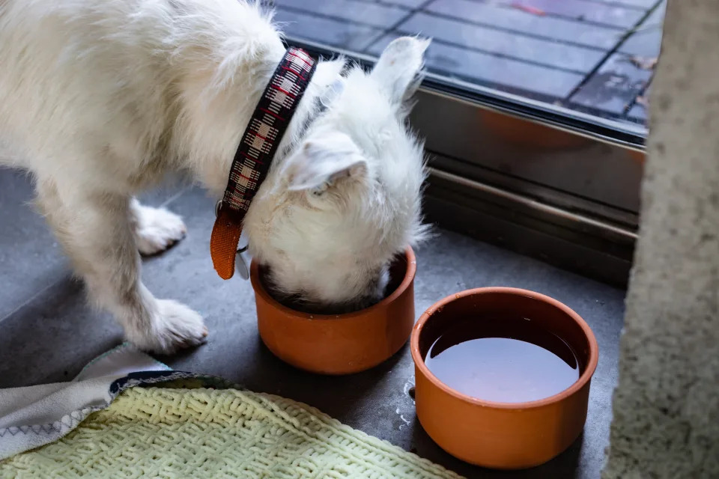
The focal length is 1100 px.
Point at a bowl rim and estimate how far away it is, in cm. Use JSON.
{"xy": [496, 403], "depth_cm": 78.0}
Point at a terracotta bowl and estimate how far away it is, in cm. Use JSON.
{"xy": [502, 419], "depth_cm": 78.4}
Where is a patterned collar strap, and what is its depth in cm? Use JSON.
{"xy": [257, 153], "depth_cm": 79.4}
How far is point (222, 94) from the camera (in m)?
0.805
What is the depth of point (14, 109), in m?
0.853
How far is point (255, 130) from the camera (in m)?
0.791
